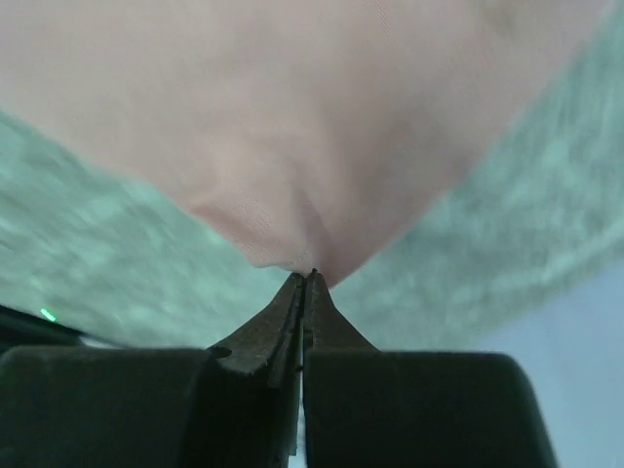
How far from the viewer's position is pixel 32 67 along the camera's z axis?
13.0 cm

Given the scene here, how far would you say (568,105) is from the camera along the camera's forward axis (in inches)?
6.65

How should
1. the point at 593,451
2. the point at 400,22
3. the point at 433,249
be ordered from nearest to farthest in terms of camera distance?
the point at 400,22, the point at 433,249, the point at 593,451

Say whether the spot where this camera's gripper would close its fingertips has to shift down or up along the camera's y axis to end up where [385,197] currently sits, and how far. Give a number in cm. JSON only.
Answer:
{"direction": "up", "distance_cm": 3.5}

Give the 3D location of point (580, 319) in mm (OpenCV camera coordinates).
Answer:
(188, 63, 273)

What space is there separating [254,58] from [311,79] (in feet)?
0.072

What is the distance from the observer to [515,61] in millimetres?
149

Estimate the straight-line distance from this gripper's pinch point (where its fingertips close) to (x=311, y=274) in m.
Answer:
0.012

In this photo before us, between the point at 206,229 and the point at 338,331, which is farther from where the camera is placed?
the point at 206,229

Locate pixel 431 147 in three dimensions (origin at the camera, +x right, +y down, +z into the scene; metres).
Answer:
(0.049, -0.037, 0.169)

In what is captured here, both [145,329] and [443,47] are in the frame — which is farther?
[145,329]

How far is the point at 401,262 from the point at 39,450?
0.683ft

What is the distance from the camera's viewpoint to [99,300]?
21.3 cm

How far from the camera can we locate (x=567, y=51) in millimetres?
150

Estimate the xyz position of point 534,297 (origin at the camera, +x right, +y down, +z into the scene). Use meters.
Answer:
(0.153, 0.047, 0.271)

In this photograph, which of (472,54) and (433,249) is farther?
(433,249)

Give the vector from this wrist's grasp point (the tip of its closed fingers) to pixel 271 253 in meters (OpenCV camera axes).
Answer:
(-0.018, -0.008, 0.038)

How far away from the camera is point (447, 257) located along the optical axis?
228 millimetres

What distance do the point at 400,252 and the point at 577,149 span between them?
10.2 centimetres

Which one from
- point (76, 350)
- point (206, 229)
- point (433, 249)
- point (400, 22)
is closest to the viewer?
point (76, 350)

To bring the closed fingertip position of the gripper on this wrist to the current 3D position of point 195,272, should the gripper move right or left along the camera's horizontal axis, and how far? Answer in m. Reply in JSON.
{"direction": "left", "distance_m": 0.062}

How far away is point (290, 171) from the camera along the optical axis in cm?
16.5

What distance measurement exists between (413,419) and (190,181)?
0.155m

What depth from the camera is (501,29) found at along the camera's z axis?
139 millimetres

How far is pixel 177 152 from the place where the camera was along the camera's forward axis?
6.20 inches

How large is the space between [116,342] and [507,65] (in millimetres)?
260

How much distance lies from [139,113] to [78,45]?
0.091 feet
